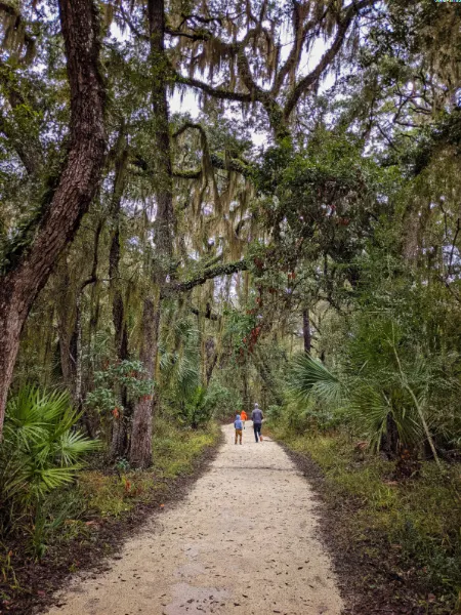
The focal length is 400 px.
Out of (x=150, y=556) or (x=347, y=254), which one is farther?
(x=347, y=254)

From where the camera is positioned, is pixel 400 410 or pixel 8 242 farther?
pixel 400 410

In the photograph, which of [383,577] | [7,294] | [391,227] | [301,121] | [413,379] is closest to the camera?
[7,294]

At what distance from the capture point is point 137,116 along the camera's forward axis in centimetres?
613

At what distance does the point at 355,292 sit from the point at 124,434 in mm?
5378

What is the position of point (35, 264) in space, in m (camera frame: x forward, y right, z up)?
(3.19, -1.56, 0.34)

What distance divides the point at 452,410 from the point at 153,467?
5.80 m

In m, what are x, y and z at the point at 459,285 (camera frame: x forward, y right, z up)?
(5.07, 2.92, 0.28)

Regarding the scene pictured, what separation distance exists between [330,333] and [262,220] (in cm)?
754

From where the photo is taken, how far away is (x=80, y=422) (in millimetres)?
8469

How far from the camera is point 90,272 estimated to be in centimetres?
733

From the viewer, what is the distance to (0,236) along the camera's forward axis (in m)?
3.43

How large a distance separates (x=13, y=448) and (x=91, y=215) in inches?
145

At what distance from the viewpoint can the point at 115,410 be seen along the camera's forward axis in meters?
7.00

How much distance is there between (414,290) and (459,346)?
1.12m

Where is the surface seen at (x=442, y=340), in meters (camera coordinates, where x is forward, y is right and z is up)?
(5.11, 2.72, -0.43)

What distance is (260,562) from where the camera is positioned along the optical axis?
4.13m

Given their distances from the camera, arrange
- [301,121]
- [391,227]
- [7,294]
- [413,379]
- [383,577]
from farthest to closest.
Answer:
1. [301,121]
2. [391,227]
3. [413,379]
4. [383,577]
5. [7,294]

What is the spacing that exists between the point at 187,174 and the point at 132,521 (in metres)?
7.30

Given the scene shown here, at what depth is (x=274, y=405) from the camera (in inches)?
789

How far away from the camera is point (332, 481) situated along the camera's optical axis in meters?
7.68

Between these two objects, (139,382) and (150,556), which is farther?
(139,382)

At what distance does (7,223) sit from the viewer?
20.1ft
